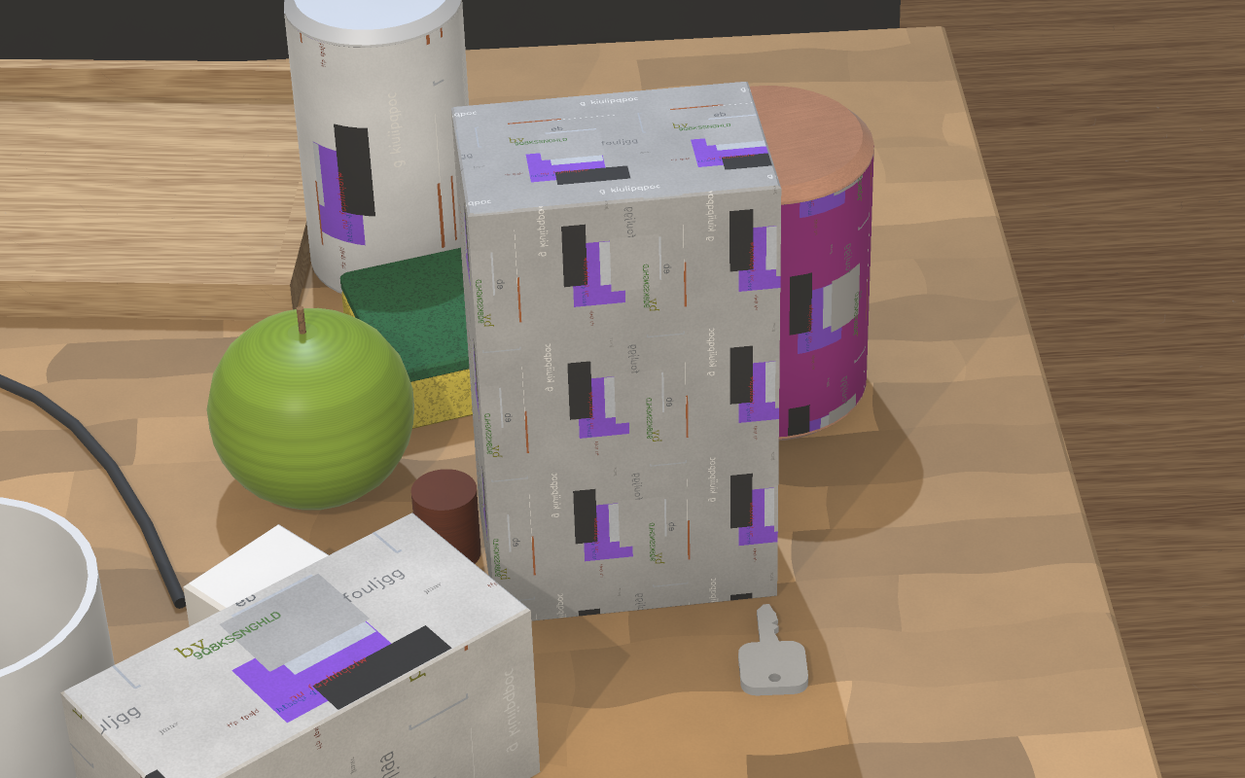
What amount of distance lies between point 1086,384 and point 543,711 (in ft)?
5.698

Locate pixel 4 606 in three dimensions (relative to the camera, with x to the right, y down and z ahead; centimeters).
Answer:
(-19.8, 7.0, 93.1)

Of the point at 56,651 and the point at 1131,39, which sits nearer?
the point at 56,651

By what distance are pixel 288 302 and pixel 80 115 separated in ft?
0.596

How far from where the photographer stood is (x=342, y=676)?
0.856m

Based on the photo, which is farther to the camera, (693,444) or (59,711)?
(693,444)

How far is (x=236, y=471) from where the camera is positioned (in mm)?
1004

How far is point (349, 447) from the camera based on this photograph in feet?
3.251

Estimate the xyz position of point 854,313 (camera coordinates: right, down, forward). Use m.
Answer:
(0.082, -0.027, 1.033)

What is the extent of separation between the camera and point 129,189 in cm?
119.2

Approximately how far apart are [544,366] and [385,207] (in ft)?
0.663

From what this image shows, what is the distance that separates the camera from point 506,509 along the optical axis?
947 mm

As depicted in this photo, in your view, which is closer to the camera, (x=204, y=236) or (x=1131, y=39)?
(x=204, y=236)

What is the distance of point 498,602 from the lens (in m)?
0.881

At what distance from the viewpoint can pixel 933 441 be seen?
105.1cm

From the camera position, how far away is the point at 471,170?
0.896 m

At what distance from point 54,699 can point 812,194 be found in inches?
12.16
